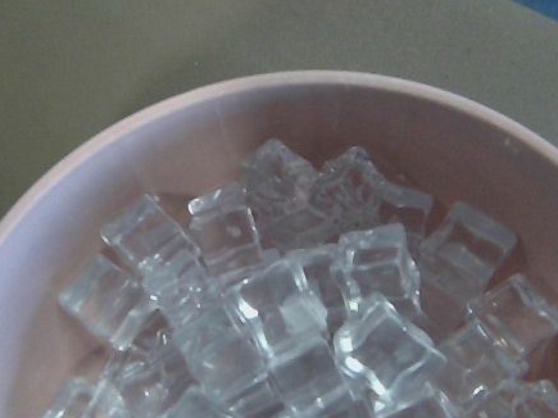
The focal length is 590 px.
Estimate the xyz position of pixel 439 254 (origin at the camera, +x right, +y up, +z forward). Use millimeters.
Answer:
(53, -15, 198)

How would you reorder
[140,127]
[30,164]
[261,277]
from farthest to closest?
[30,164] > [261,277] > [140,127]

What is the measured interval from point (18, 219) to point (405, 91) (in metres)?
0.103

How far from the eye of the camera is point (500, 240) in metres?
0.196

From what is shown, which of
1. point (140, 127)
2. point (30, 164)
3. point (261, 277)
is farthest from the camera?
point (30, 164)

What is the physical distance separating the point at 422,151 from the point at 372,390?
0.251 ft

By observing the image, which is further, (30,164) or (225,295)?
(30,164)

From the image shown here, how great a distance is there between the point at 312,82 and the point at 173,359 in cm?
9.8

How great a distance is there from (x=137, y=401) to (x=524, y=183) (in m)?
0.135

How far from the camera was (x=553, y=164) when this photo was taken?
5.96 inches

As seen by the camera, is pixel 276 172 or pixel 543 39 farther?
pixel 543 39

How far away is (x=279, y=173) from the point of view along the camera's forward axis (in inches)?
7.73

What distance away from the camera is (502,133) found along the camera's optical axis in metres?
0.152

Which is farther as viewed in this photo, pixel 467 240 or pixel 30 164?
pixel 30 164

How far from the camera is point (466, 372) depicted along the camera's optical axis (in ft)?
0.633

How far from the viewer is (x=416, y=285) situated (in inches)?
7.69

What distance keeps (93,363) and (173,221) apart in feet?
0.193

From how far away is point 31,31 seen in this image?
9.66 inches

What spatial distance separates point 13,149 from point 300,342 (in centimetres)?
14.8

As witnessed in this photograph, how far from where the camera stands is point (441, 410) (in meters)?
0.189

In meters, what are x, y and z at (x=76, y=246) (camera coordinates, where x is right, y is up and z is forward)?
(-0.064, -0.012, 0.185)

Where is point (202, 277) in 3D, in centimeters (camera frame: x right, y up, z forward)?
(-2.5, -2.2, 19.2)

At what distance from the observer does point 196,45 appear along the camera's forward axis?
0.810 feet
